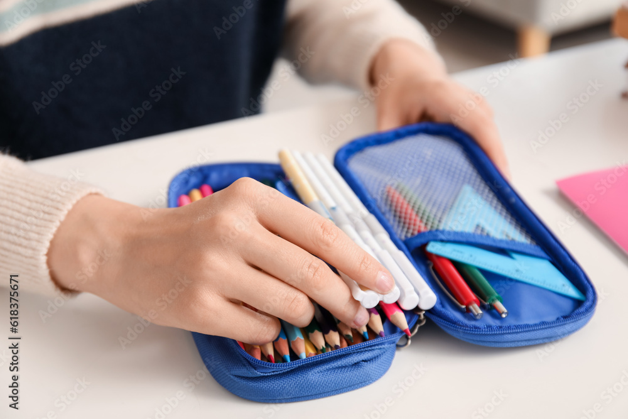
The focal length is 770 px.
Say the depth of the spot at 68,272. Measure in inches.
18.1 in.
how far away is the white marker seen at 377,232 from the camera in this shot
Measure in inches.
18.2 in.
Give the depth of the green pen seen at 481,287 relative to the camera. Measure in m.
0.437 m.
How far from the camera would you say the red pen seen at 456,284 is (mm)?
440 mm.
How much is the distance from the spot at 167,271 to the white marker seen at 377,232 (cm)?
12.6 cm.
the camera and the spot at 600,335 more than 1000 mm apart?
No.
